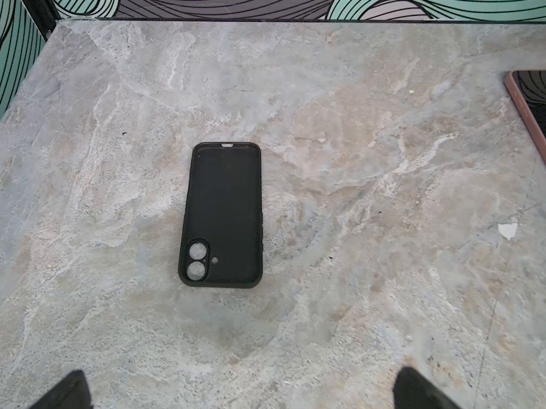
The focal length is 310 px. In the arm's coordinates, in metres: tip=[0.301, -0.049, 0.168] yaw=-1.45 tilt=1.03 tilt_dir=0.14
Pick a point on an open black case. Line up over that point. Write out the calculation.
Open black case: at (221, 215)
Going straight down, the gripper lands at: (245, 404)
Offset right in the picture ~ -0.020 m
Offset up in the picture ~ 0.149 m
Picture right, in the arm's axes = (cos(yaw), sin(yaw)) = (cos(-1.45), sin(-1.45)) = (0.121, -0.993)
Picture up, in the arm's axes = (-sin(yaw), cos(yaw)) = (0.993, 0.121)
Move = offset right * picture right + offset up * picture up = -0.020 * (0.121, -0.993) + 0.149 * (0.993, 0.121) = (0.146, 0.038) m
Target = tip + move = (0.301, -0.049) + (0.146, 0.038) = (0.447, -0.011) m
Distance to move = sqrt(0.146**2 + 0.038**2) = 0.151 m
Lined up already (within 0.02 m)? 0.151 >= 0.02, so no
